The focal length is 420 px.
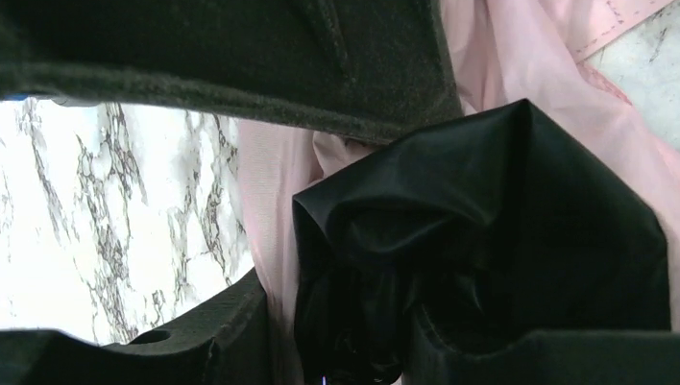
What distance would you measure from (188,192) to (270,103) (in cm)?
15.4

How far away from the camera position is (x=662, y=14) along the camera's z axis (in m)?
0.103

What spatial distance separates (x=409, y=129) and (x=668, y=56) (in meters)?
0.072

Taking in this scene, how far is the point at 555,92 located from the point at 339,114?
72 millimetres

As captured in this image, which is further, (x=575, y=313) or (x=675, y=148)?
(x=675, y=148)

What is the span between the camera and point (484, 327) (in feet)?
0.255

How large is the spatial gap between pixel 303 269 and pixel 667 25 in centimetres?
11.1

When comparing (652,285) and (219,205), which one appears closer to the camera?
(652,285)

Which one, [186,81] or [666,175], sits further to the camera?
[666,175]

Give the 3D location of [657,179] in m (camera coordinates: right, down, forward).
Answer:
(0.086, -0.004, 0.107)

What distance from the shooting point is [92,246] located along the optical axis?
267 millimetres

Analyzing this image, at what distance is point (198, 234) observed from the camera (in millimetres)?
212

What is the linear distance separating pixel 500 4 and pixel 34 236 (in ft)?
1.110

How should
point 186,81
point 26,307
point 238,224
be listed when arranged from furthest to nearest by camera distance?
point 26,307
point 238,224
point 186,81

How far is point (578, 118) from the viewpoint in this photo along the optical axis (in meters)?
0.115

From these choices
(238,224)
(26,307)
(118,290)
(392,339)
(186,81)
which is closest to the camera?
(186,81)

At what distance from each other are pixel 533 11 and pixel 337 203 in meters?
0.090

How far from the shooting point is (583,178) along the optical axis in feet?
0.252

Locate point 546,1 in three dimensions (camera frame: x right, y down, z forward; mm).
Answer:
(59, -55, 117)

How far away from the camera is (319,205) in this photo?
74mm

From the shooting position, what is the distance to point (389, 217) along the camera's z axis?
71 mm

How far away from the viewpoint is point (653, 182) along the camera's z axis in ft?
0.354

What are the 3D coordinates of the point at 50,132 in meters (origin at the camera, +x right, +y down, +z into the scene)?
(-0.182, -0.038, 0.271)
